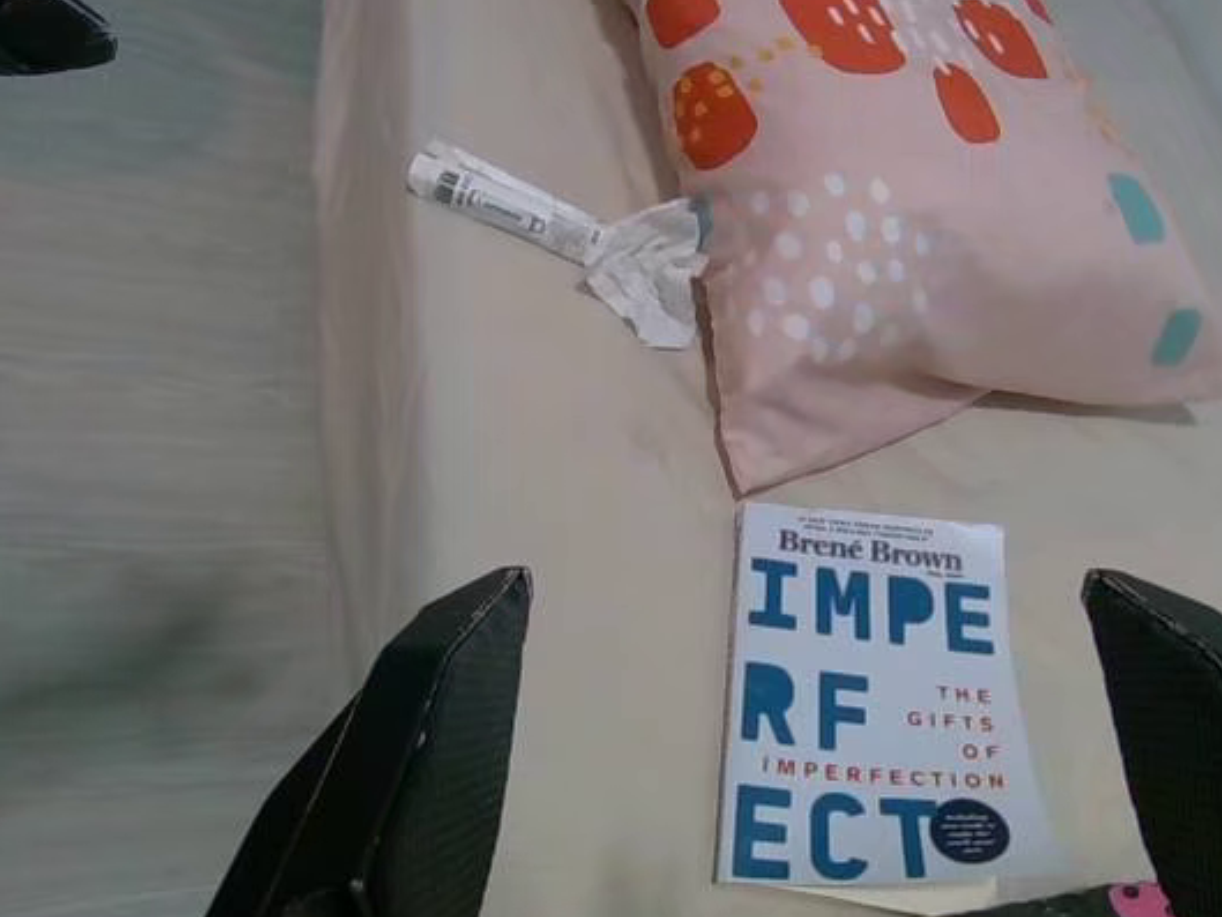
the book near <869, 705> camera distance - 48.0 cm
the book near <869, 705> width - 14.8 cm
